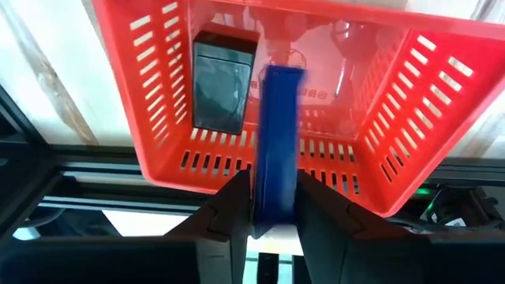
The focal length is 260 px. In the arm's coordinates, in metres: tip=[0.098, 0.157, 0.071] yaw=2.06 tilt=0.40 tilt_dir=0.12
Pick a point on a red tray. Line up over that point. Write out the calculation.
Red tray: at (158, 102)
Spot straight below the gripper: (277, 184)
Gap right in the image ≈ -0.070 m
Gap up in the image ≈ 0.007 m
Image right, in the arm's axes = (cos(yaw), sin(yaw)) = (cos(2.06), sin(2.06)) = (-0.470, 0.883)
Image up, in the arm's axes = (-sin(yaw), cos(yaw)) = (-0.883, -0.470)
Move = gap right × image right + gap up × image up = -0.070 × (-0.470, 0.883) + 0.007 × (-0.883, -0.470) = (0.027, -0.065) m
Goal = tip + move = (0.098, 0.157) + (0.027, -0.065) = (0.125, 0.092) m
Length of the move = √(0.027² + (-0.065)²) = 0.070 m
Lined up before moving (within 0.02 m)? 0.070 ≥ 0.02, so no
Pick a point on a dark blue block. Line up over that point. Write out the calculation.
Dark blue block: at (278, 134)
Spot straight below the gripper: (277, 184)
Gap right in the image ≈ -0.001 m
Gap up in the image ≈ 0.028 m
Image right, in the arm's axes = (cos(yaw), sin(yaw)) = (cos(2.06), sin(2.06)) = (-0.470, 0.883)
Image up, in the arm's axes = (-sin(yaw), cos(yaw)) = (-0.883, -0.470)
Move = gap right × image right + gap up × image up = -0.001 × (-0.470, 0.883) + 0.028 × (-0.883, -0.470) = (-0.024, -0.014) m
Goal = tip + move = (0.098, 0.157) + (-0.024, -0.014) = (0.074, 0.143) m
Length of the move = √((-0.024)² + (-0.014)²) = 0.028 m
Lined up before moving (within 0.02 m)? 0.028 ≥ 0.02, so no
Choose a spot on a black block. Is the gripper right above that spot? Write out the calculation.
Black block: at (221, 87)
Spot straight below the gripper: (277, 184)
Gap right in the image ≈ -0.038 m
Gap up in the image ≈ 0.009 m
Image right, in the arm's axes = (cos(yaw), sin(yaw)) = (cos(2.06), sin(2.06)) = (-0.470, 0.883)
Image up, in the arm's axes = (-sin(yaw), cos(yaw)) = (-0.883, -0.470)
Move = gap right × image right + gap up × image up = -0.038 × (-0.470, 0.883) + 0.009 × (-0.883, -0.470) = (0.010, -0.038) m
Goal = tip + move = (0.098, 0.157) + (0.010, -0.038) = (0.108, 0.119) m
Length of the move = √(0.010² + (-0.038)²) = 0.039 m
Lined up (within 0.02 m)? 0.039 ≥ 0.02, so no
